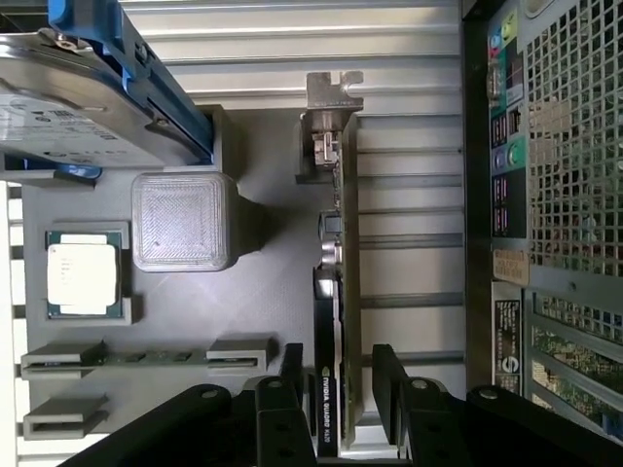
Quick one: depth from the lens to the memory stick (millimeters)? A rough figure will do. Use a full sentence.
The memory stick lies at roughly 241 millimeters from the camera.

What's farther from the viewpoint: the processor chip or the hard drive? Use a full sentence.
Measured from the camera, the farther of the processor chip and the hard drive is the processor chip.

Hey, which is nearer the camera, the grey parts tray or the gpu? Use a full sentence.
Comparing how far the grey parts tray and the gpu are from the camera, the nearer is the gpu.

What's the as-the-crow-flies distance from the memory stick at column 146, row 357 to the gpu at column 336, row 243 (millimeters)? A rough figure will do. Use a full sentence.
Taking depth into account, the memory stick and the gpu are 152 millimeters apart.

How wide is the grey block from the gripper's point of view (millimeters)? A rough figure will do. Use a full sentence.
The grey block is roughly 30 millimeters across.

